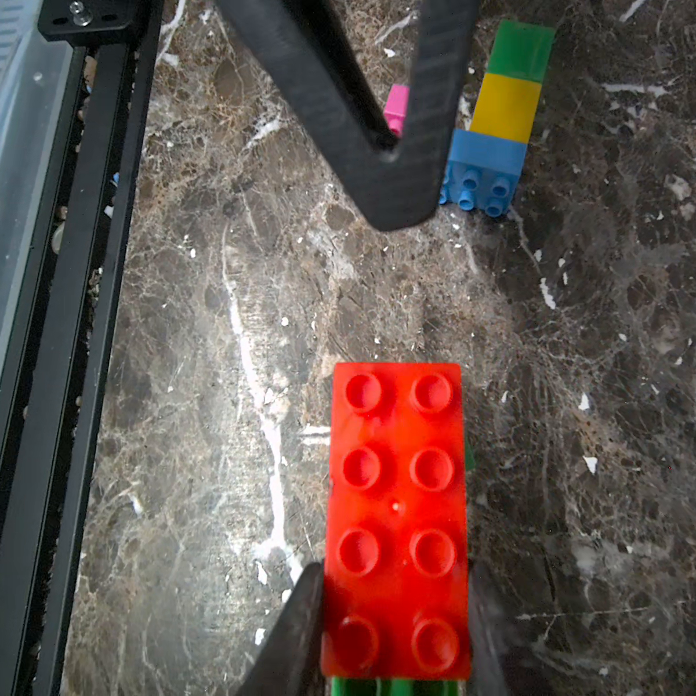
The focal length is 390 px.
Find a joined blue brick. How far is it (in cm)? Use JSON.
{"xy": [484, 158], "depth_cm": 20.2}
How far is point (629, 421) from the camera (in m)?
0.197
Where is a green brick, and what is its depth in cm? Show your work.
Position in the image: (523, 42)
Edges: (493, 44), (548, 56)
Span in pixels = sqrt((548 - 493)^2 + (56 - 44)^2) = 56 px
Physical span ≈ 3.1 cm
Depth = focal length * physical span / span in pixels = 390 * 3.1 / 56 = 21.6 cm
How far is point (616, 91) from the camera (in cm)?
24.8
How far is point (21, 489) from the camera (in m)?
0.200
